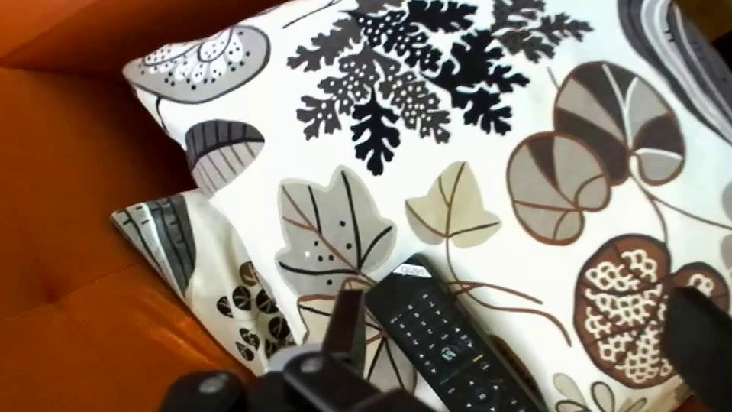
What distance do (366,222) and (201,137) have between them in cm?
13.8

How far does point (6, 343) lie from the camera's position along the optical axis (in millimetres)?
342

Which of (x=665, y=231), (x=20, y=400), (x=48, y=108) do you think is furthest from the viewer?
(x=48, y=108)

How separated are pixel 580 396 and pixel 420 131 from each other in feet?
0.71

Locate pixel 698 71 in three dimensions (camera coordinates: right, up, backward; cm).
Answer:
(25.2, 10.2, -41.3)

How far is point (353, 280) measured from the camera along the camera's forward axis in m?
0.40

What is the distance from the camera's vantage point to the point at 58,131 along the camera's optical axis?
1.510ft

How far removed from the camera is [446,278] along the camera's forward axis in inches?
15.60

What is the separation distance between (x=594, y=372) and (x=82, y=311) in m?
0.35

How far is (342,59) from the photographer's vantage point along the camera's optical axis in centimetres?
41.7

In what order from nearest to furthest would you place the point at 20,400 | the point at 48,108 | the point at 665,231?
the point at 20,400 < the point at 665,231 < the point at 48,108

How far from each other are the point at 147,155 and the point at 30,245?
0.474 feet

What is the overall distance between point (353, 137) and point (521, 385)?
206 mm

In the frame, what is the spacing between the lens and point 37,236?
39.5 centimetres

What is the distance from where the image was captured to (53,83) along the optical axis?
0.49 m

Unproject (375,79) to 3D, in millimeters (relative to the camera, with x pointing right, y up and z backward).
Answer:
(7, 90, -408)

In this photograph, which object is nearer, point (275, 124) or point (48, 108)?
point (275, 124)

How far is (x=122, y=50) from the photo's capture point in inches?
20.28

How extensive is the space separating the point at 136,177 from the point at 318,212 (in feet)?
0.60

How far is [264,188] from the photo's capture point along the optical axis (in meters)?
0.40

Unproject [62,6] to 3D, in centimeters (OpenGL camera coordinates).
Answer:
(-23.0, 15.1, -45.8)
